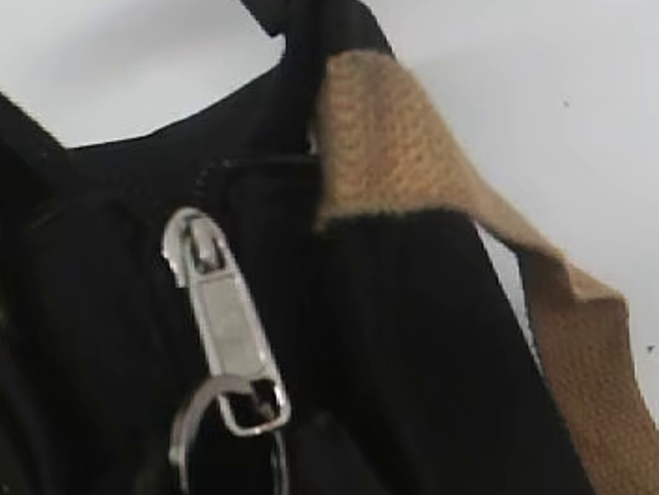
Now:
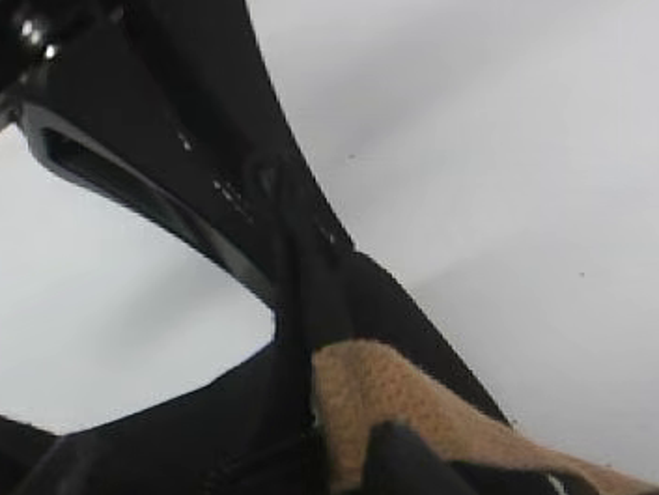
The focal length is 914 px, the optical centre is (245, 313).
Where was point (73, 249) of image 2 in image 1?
out of view
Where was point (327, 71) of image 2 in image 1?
out of view
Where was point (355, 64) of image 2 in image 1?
out of view
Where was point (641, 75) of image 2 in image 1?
out of view
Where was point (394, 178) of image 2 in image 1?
out of view
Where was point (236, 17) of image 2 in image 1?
out of view
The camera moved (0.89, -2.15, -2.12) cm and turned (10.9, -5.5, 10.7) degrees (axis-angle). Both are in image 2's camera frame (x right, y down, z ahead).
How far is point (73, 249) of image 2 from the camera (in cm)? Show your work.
In image 1: out of view, so can't triangulate
Estimated depth ≈ 37.7 cm
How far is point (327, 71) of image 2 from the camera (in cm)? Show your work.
In image 1: out of view, so can't triangulate
Estimated depth ≈ 38.3 cm
